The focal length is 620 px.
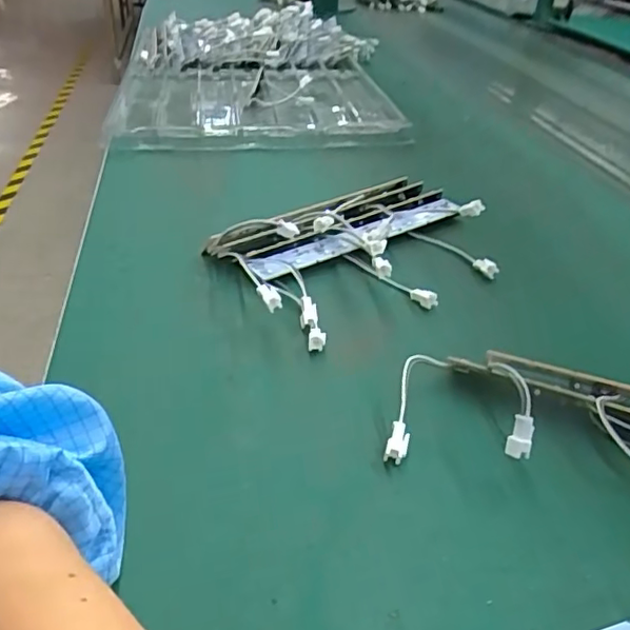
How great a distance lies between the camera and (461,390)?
0.338 m

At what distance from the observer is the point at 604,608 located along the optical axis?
235 millimetres

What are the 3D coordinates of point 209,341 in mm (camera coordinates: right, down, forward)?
(-64, 16, 371)

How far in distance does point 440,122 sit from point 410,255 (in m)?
0.320

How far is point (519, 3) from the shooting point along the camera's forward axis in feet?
5.334

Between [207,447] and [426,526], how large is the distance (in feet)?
0.358

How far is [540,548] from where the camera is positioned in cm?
25.7

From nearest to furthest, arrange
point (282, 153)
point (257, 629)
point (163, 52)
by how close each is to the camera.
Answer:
point (257, 629) → point (282, 153) → point (163, 52)

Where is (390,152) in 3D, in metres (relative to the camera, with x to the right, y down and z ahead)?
(0.080, -0.172, 0.653)

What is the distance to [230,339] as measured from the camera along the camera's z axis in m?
0.370

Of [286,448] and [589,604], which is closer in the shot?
[589,604]

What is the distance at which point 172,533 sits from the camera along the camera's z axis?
0.264 meters

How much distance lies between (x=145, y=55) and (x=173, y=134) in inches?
13.48

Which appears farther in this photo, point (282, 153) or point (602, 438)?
point (282, 153)

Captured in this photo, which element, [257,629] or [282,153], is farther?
[282,153]

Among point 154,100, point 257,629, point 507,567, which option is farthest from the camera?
point 154,100

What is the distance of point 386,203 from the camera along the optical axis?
49.4 cm

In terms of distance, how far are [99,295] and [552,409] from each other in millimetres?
289

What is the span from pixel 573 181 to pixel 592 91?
25.90 inches

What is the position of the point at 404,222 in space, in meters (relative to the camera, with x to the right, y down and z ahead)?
(0.070, -0.072, 0.483)

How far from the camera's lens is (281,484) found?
0.916ft

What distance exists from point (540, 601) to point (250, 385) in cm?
17.2

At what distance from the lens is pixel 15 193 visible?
6.771 feet
